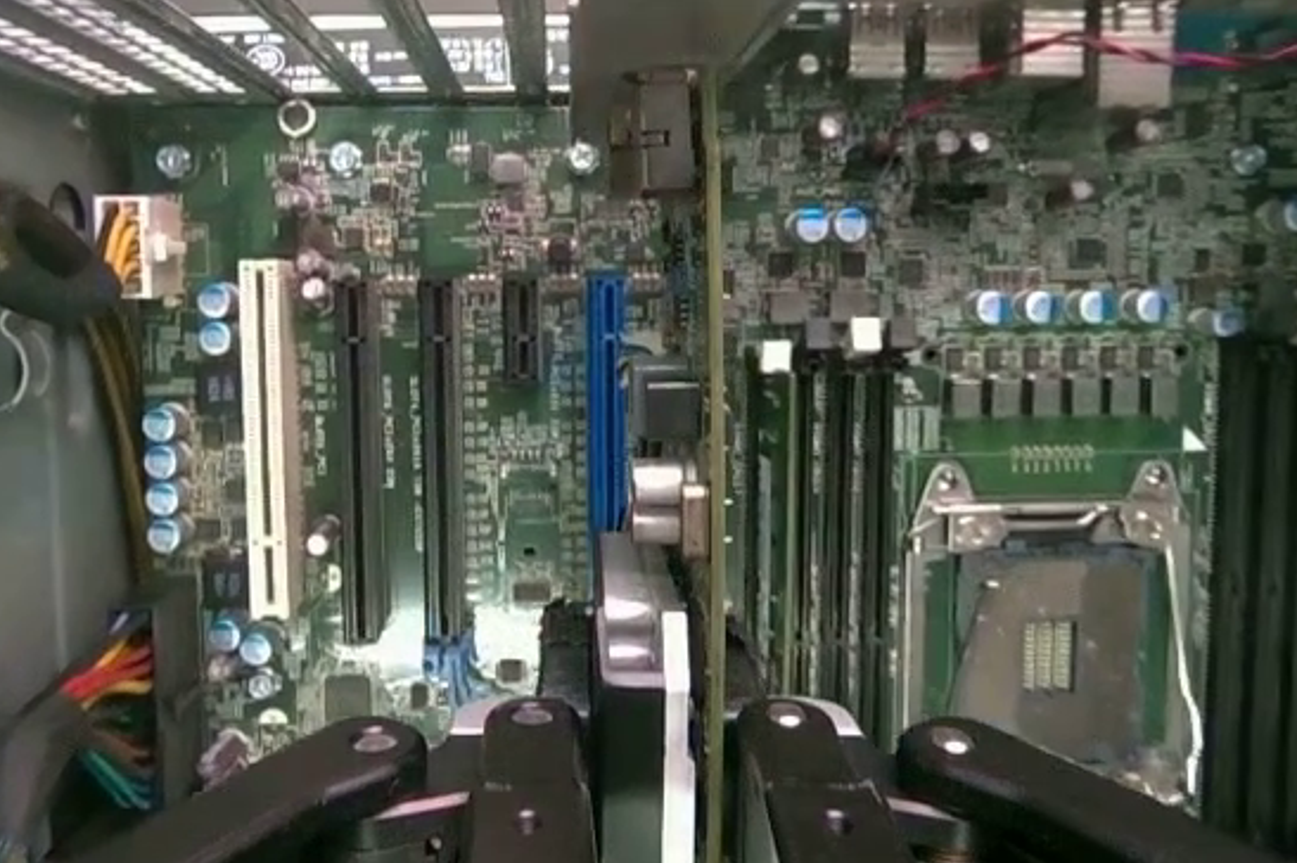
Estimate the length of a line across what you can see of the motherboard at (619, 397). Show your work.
Real span ~ 27.3 cm
Endpoints: (148, 374), (1213, 426)
Apparent span = sqrt((1213 - 148)**2 + (426 - 374)**2) = 1066 px
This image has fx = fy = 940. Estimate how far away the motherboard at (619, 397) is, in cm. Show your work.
Distance = focal length * real span / apparent span = 940 * 27.3 / 1066 = 24.1 cm
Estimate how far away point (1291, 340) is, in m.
0.227
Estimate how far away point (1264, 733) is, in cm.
24.5
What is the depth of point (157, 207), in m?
0.213
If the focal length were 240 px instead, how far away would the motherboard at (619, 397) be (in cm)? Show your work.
Distance = focal length * real span / apparent span = 240 * 27.3 / 1066 = 6.1 cm
